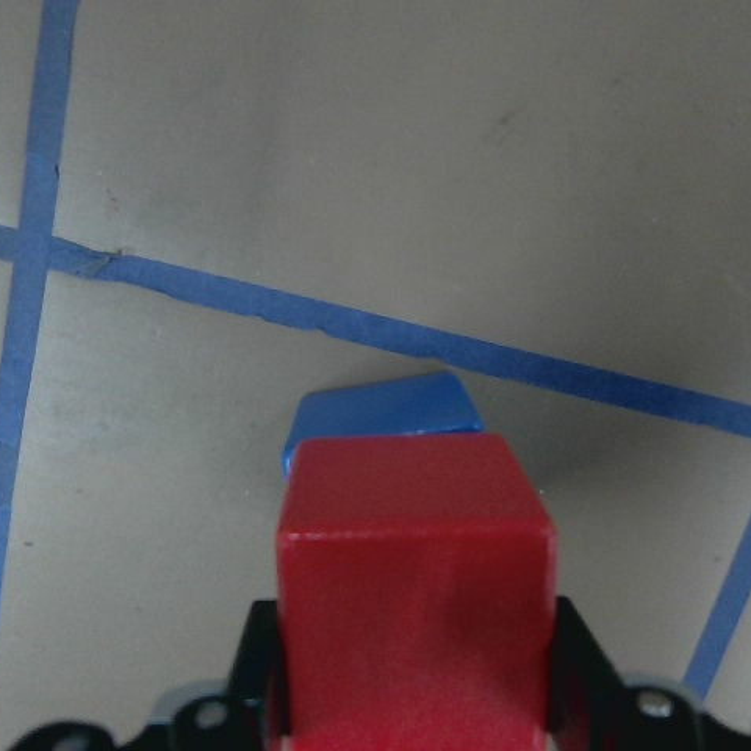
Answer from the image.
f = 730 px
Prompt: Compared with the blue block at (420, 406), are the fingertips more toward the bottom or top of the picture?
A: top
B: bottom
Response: B

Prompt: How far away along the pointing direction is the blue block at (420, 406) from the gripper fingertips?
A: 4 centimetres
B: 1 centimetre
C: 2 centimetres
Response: A

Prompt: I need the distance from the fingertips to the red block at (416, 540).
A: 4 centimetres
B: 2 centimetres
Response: A

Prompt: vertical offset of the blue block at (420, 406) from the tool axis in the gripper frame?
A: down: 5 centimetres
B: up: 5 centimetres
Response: B

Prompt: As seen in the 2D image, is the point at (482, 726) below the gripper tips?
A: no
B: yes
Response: B

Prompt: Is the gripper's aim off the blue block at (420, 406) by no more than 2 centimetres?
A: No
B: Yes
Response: A

